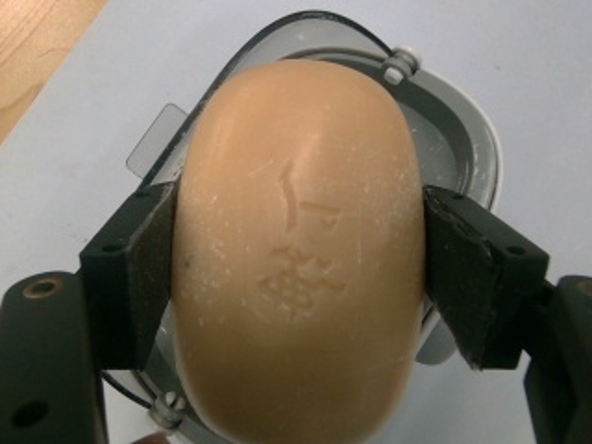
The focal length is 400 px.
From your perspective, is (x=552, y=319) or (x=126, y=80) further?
(x=126, y=80)

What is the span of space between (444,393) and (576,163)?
0.107m

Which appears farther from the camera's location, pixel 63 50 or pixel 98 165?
pixel 63 50

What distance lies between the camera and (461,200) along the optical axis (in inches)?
3.71

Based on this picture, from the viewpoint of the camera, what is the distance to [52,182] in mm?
163

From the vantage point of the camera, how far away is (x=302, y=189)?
0.255ft

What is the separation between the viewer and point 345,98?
86mm

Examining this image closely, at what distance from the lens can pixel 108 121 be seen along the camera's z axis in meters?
0.166

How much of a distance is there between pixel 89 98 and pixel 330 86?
5.01 inches

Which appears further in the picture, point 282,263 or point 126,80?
point 126,80

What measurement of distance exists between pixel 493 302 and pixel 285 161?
0.150 feet

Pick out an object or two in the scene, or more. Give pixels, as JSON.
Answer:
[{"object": "clear soap dish", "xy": [457, 130]}]

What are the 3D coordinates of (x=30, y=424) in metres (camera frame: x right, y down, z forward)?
(-0.032, 0.024, 0.046)

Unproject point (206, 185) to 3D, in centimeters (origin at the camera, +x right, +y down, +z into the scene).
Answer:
(-1.8, -0.7, 8.1)

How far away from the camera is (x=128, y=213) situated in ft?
0.264

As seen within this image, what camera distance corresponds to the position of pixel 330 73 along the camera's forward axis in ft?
0.293

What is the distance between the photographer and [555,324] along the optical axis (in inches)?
2.69

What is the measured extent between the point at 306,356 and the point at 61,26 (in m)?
0.200
